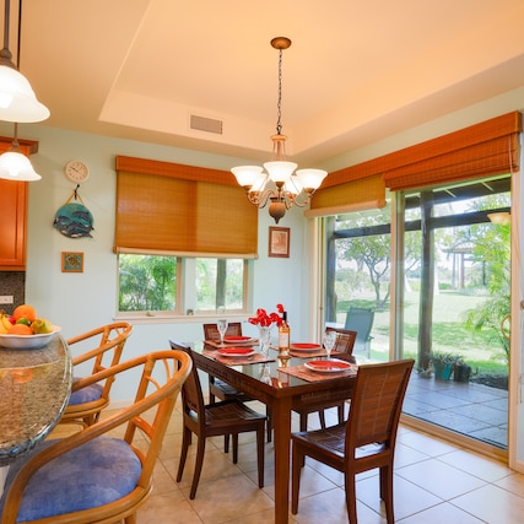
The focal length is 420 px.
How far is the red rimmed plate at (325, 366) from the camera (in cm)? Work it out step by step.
Endpoints: (305, 365), (351, 365)
Real span: about 26.4 cm
Span in the image = 351 - 305 = 46 px
Depth = focal length * real span / span in the image = 420 * 26.4 / 46 = 241.0 cm
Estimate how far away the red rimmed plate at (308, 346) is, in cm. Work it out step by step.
Endpoints: (290, 346), (321, 346)
Real span: about 23.0 cm
Span in the image = 321 - 290 = 31 px
Depth = focal length * real span / span in the image = 420 * 23.0 / 31 = 311.6 cm
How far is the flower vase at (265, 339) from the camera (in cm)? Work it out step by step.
Endpoints: (265, 326), (265, 356)
Real span: about 20.4 cm
Span in the image = 356 - 326 = 30 px
Depth = focal length * real span / span in the image = 420 * 20.4 / 30 = 285.6 cm
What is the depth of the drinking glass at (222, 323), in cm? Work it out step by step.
Endpoints: (222, 306), (222, 344)
Real span: about 27.5 cm
Span in the image = 344 - 306 = 38 px
Depth = focal length * real span / span in the image = 420 * 27.5 / 38 = 303.9 cm
